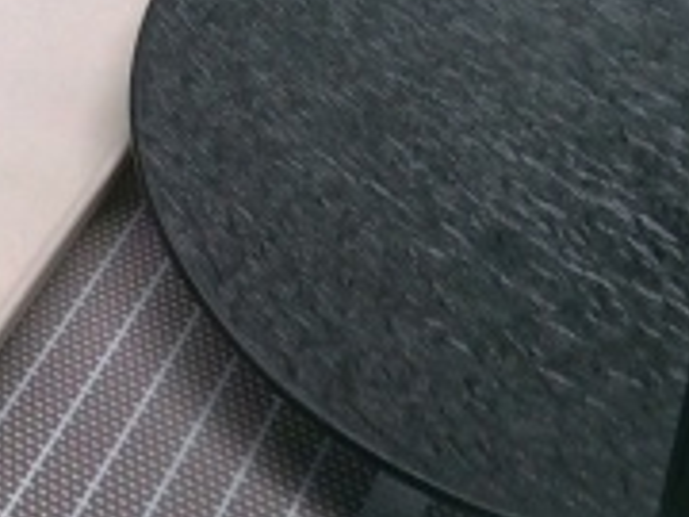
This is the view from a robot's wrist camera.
**Question:** What is the depth value of the plate at (583, 189) (mm)? Format: JSON
**Answer:** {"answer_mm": 208}

**Question:** Depth to the point at (564, 89), please. Give it in mm. Format: JSON
**Answer:** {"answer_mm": 223}

**Question:** Roughly how far is the plate at (583, 189) from the point at (177, 453) in the actual scene (mm)? Format: JSON
**Answer:** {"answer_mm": 111}

**Question:** Checking: how far is the point at (622, 24) from my camera right now (mm)? Format: JSON
**Answer:** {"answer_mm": 237}

**Question:** What's the distance to the point at (63, 112) from the camera position (mm)? Format: JSON
**Answer:** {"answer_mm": 212}

**Question:** How far off is the point at (177, 453) from whoever took this picture (mm)? Format: JSON
**Answer:** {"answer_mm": 172}

